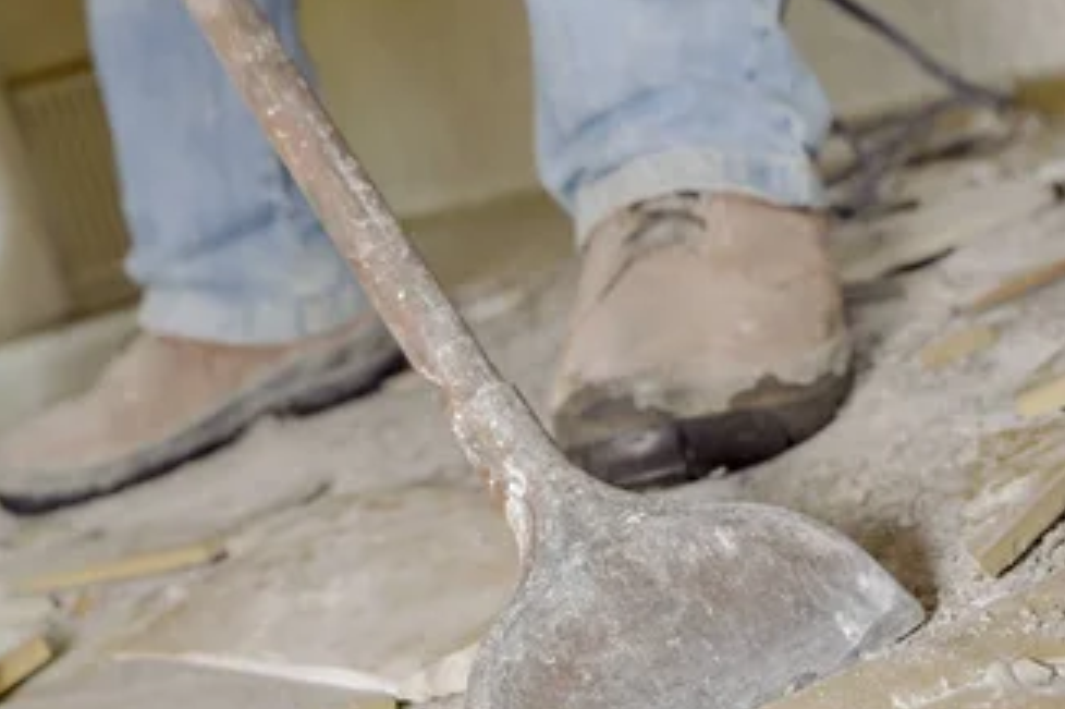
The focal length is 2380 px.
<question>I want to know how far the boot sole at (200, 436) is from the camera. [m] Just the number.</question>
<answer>1.317</answer>
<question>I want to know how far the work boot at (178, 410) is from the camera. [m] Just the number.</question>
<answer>1.334</answer>
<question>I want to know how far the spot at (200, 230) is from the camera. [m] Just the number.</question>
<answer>1.388</answer>
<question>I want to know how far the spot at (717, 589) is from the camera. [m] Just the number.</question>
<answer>0.809</answer>
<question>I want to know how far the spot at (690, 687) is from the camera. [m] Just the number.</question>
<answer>0.791</answer>
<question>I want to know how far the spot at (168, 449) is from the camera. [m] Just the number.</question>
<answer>1.309</answer>
